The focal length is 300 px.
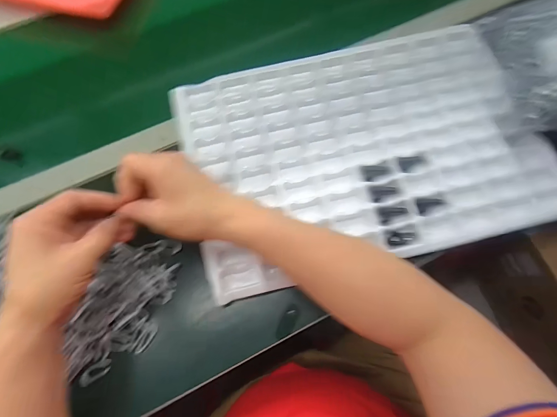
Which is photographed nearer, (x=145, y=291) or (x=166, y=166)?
(x=166, y=166)

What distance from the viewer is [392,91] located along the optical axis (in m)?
0.444

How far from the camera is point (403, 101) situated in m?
0.436

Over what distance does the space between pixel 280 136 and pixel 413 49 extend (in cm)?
24.8

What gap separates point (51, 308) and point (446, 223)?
0.421 m

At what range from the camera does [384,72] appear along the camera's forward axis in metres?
0.456

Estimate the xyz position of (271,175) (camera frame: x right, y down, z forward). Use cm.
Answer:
(-0.9, -4.4, 40.3)

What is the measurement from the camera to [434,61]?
455mm

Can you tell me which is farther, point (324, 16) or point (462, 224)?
point (324, 16)

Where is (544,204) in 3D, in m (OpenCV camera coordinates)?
(0.327, -0.005, 0.370)

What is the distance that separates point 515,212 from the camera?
368 millimetres

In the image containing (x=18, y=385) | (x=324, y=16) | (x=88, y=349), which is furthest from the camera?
(x=324, y=16)

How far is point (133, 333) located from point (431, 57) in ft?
1.814

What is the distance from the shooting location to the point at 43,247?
0.265m

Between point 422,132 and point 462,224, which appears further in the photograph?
point 422,132

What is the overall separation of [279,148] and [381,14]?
757 mm

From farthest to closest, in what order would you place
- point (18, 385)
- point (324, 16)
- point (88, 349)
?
point (324, 16) → point (88, 349) → point (18, 385)

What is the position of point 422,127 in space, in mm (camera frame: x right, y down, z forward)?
(195, -110, 414)

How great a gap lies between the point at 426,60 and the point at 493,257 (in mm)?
833

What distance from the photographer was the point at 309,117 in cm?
43.8

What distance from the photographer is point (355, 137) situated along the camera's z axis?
420 millimetres

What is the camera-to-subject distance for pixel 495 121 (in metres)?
0.414

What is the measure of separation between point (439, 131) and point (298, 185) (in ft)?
0.672
